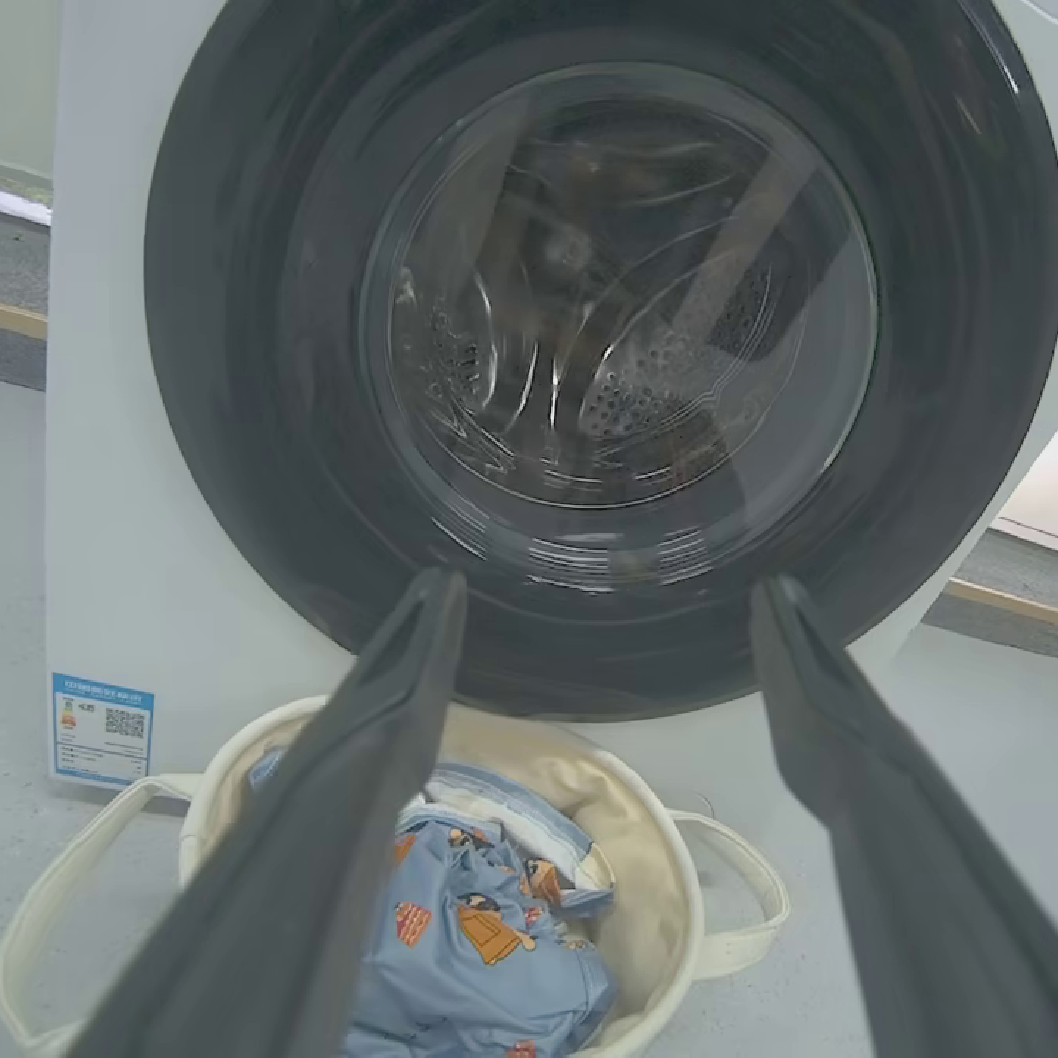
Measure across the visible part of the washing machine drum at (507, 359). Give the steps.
True size: about 48.1 cm
Edges: (153, 359), (1048, 359)
Size in the image = 1048 - 153 = 895 px
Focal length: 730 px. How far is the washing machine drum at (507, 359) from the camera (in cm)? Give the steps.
Depth = focal length * true size / size in the image = 730 * 48.1 / 895 = 39.2 cm
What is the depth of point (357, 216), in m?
0.377
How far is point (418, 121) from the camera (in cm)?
35.4
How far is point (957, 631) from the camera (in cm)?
149.9
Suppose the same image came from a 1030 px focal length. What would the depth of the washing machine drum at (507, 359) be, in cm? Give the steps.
Depth = focal length * true size / size in the image = 1030 * 48.1 / 895 = 55.4 cm
